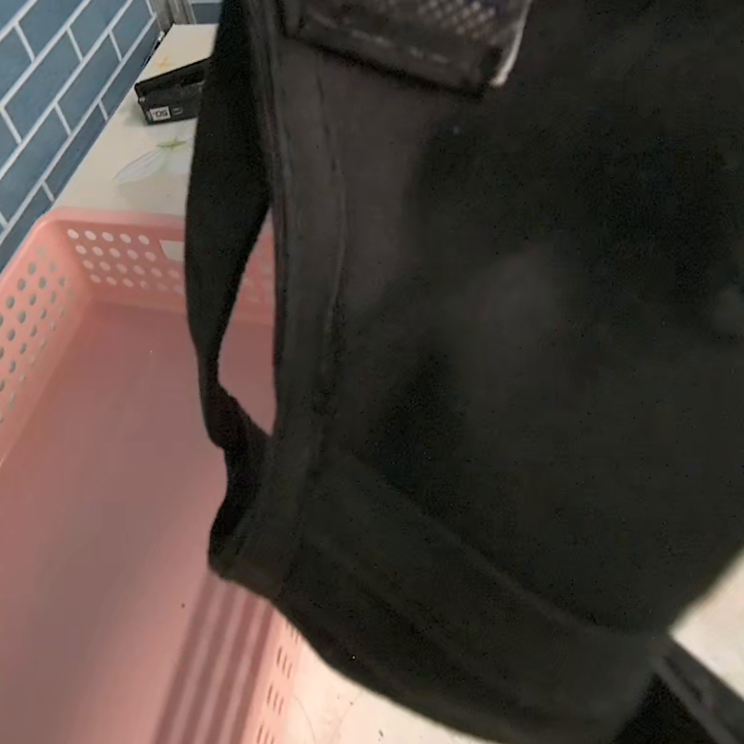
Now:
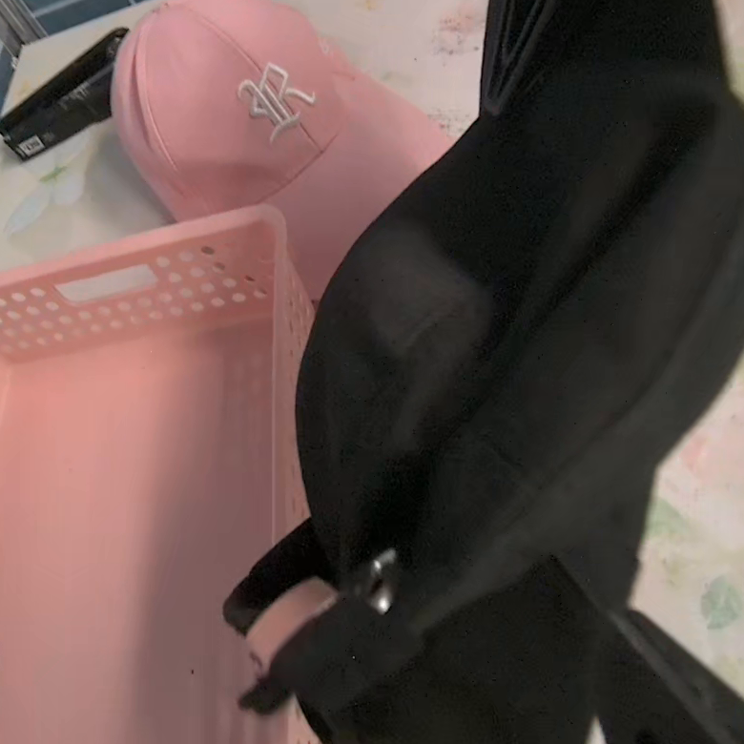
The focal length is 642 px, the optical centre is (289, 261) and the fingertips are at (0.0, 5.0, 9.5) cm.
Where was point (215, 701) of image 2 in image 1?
[197, 636]
